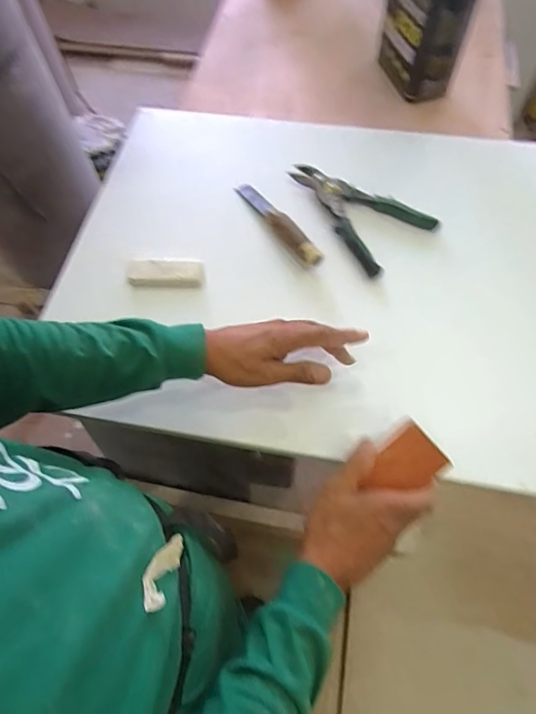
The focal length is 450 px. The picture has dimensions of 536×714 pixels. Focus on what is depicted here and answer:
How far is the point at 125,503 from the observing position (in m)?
0.396

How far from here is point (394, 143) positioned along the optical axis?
0.770m

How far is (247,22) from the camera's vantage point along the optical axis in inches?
36.87

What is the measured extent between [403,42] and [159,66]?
1.361m

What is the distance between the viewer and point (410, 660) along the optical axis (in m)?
1.277

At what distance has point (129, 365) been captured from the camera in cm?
45.5

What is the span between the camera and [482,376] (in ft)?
1.936

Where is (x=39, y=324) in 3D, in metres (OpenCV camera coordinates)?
(-0.228, -0.033, 0.444)

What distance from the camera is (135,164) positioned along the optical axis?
773mm

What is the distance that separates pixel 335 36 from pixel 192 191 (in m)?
0.539

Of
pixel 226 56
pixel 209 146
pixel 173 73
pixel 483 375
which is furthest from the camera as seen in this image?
pixel 173 73

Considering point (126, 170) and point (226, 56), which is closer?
point (126, 170)

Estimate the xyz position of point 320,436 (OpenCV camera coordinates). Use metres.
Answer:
(0.063, 0.095, 0.535)

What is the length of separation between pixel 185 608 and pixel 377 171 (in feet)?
2.401

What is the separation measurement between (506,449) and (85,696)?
487 millimetres

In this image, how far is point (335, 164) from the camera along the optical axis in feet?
2.495

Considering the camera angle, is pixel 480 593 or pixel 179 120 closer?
pixel 179 120

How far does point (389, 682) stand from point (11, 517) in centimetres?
136.9

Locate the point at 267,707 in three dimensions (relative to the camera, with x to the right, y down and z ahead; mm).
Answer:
(0, 275, 349)

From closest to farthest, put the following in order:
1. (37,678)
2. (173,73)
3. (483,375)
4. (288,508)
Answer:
(37,678)
(483,375)
(288,508)
(173,73)

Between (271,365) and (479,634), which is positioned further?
(479,634)

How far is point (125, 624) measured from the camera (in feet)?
0.961

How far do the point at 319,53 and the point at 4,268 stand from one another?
107.3 centimetres
